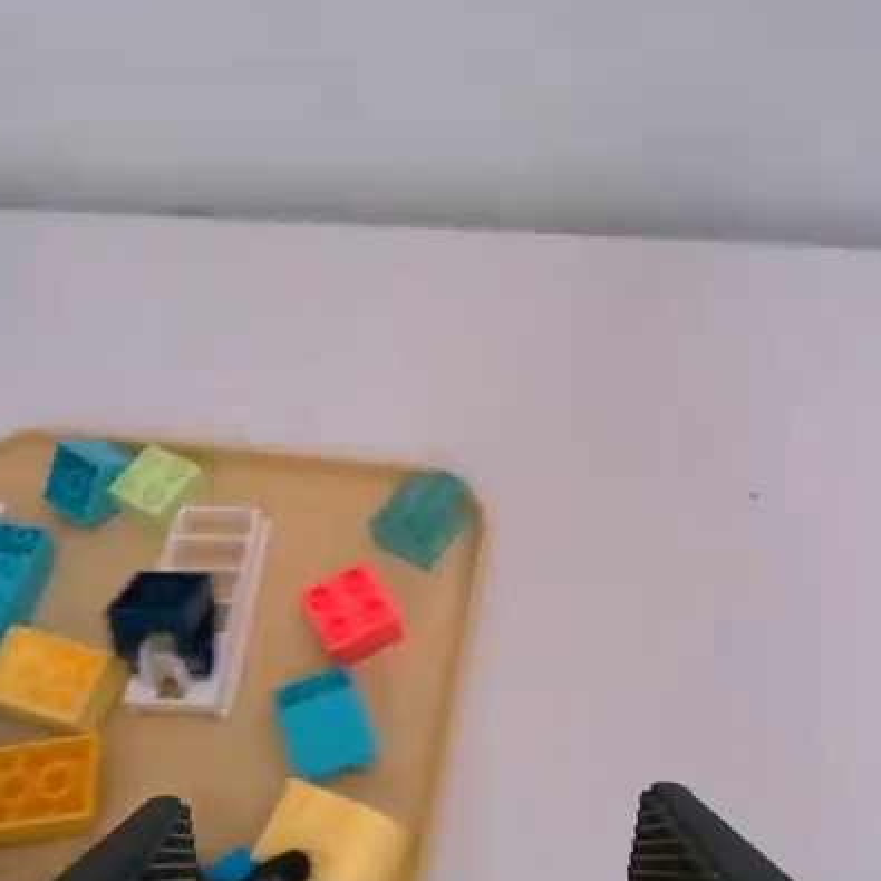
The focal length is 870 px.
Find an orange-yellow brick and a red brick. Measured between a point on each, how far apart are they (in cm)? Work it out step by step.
Orange-yellow brick: at (10, 792), depth ≈ 32.7 cm
Red brick: at (353, 614), depth ≈ 35.9 cm
Difference across the image ≈ 14.3 cm
Depth difference = 35.9 - 32.7 = 3.2 cm
Distance = √(difference across the image² + depth difference²) = √(14.3² + 3.2²) = 14.7 cm
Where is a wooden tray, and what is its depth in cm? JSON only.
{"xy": [440, 725], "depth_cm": 34.5}
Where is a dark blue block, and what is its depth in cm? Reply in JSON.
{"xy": [163, 616], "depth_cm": 33.1}
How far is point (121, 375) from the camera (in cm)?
48.3
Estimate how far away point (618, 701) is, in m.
0.347
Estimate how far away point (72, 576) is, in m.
0.404
